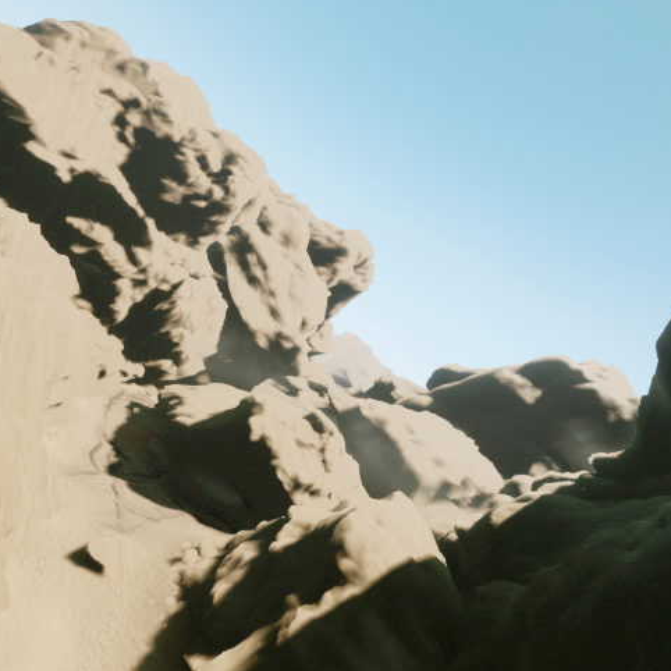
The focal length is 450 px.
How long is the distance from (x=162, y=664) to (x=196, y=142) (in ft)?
206

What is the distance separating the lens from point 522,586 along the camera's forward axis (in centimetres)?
2693

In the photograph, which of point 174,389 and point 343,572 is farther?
point 174,389

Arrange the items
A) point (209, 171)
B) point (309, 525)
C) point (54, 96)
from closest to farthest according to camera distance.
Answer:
point (309, 525) → point (54, 96) → point (209, 171)

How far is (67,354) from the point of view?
130 ft

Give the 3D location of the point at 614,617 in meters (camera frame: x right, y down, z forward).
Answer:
(8.56, 8.66, 13.31)

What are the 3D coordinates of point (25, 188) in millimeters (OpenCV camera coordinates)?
(-35707, -16872, 52619)

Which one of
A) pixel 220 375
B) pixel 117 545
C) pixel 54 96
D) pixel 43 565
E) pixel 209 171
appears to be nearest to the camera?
pixel 43 565

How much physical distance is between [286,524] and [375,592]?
9963mm

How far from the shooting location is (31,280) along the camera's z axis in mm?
35214

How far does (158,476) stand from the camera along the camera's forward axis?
1691 inches

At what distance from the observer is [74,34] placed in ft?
192

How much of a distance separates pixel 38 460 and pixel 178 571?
40.8 ft

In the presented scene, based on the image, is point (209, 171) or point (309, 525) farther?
point (209, 171)

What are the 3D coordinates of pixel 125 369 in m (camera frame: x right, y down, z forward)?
(-27.97, 4.66, 60.28)

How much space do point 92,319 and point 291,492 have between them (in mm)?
32583

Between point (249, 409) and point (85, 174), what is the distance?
36.6m

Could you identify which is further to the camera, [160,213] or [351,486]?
[160,213]

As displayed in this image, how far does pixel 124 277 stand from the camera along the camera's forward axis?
57.4 meters

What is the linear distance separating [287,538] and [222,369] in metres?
50.8

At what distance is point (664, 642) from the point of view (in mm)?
12009

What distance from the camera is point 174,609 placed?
27781mm

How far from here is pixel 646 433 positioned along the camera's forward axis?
42995 millimetres
